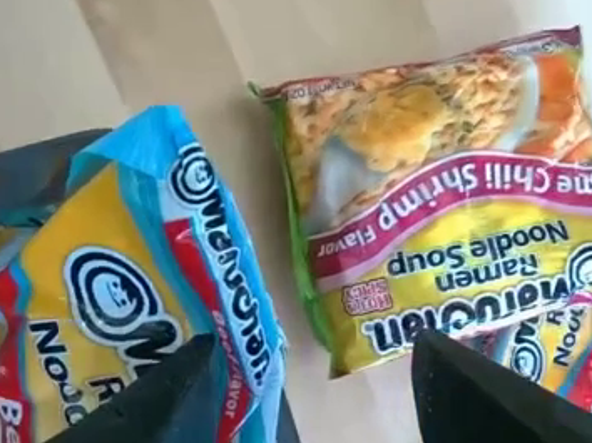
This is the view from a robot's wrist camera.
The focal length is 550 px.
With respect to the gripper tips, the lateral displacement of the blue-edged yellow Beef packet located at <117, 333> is 4 cm left.
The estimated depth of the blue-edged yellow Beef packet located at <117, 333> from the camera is 11 cm.
